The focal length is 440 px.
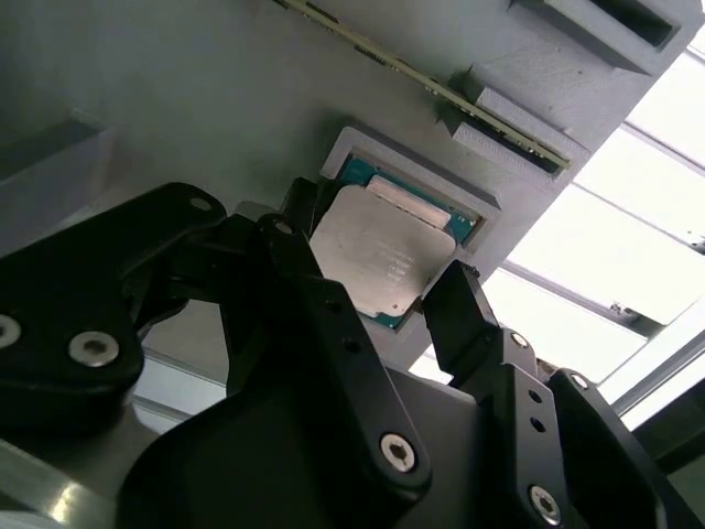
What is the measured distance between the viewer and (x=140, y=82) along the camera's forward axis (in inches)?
5.38

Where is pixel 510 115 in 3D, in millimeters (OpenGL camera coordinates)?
(42, 38, -113)

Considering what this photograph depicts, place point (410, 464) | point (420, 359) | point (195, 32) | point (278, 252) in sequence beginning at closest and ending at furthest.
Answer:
point (410, 464) < point (278, 252) < point (195, 32) < point (420, 359)

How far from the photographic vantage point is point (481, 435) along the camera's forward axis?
8.6cm

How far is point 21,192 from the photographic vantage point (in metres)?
0.116

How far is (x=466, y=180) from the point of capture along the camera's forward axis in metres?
0.146

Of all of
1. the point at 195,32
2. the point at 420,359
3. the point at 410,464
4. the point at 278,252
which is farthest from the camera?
the point at 420,359

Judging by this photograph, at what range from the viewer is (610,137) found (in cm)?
14.2

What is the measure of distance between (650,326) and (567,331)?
3.4cm

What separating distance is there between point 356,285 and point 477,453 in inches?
3.21

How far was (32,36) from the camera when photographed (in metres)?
0.132

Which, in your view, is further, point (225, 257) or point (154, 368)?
point (154, 368)

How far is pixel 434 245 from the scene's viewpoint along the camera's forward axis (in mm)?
143

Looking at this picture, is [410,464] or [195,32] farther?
[195,32]

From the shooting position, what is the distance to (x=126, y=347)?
6.6 cm

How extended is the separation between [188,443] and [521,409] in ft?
0.206

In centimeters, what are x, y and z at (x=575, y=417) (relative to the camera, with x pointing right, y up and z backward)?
(5.5, -3.8, -10.6)

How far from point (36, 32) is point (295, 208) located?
9.6 centimetres

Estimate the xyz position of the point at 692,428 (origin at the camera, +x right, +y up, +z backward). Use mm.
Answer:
(1096, -536, -1385)

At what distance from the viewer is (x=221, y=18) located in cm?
12.6

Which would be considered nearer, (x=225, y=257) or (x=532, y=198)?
(x=225, y=257)

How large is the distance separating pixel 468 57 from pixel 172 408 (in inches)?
8.41
